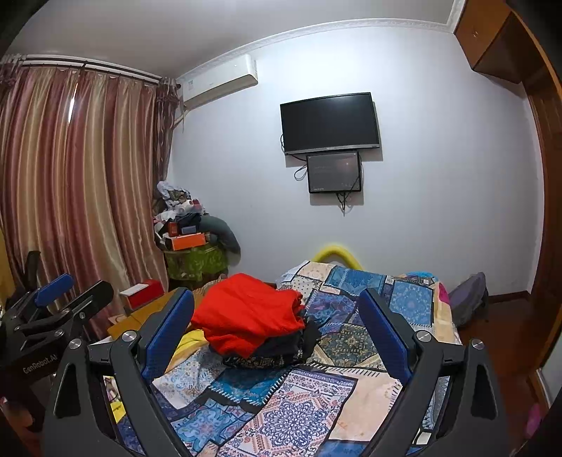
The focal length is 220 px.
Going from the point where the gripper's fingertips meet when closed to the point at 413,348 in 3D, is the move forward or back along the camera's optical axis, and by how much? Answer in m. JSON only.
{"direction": "back", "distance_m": 0.052}

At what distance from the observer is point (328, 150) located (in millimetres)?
1471

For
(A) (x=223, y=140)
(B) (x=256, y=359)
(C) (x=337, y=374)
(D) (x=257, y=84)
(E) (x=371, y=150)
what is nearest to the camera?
(C) (x=337, y=374)

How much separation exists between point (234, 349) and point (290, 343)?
5.45 inches

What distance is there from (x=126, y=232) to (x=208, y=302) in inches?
58.19

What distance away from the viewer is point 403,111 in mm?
1208

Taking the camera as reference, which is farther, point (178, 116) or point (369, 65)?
point (178, 116)

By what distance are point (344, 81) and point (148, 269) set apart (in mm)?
2272

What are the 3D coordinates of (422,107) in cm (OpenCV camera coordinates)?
(111.3, -93.7, 113.3)

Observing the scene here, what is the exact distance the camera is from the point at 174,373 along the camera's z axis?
47.2 cm

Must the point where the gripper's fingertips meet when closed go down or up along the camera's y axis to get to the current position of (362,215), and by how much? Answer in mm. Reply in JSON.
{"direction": "up", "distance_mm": 164}

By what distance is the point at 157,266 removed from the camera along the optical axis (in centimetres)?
170.4

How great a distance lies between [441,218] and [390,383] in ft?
4.641

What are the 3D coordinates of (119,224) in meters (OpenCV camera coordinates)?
(-1.304, -0.074, 1.483)

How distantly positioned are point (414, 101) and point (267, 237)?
167.9 cm

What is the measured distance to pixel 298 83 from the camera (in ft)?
4.831

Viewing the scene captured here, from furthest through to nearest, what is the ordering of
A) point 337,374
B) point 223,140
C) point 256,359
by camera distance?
point 223,140 → point 256,359 → point 337,374

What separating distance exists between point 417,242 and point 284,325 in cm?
139.2

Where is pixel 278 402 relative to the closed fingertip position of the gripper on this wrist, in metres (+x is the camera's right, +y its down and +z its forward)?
(0.008, 0.348, 0.251)

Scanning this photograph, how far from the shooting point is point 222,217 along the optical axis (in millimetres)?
1994

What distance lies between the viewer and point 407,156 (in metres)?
1.280

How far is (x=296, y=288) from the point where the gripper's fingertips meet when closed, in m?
0.763

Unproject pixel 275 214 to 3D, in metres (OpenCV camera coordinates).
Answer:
(0.014, -0.148, 1.789)

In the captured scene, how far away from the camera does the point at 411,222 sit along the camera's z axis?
136.5cm

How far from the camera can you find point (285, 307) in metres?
0.537

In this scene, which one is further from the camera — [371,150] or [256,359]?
[371,150]

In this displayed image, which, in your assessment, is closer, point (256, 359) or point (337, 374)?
point (337, 374)
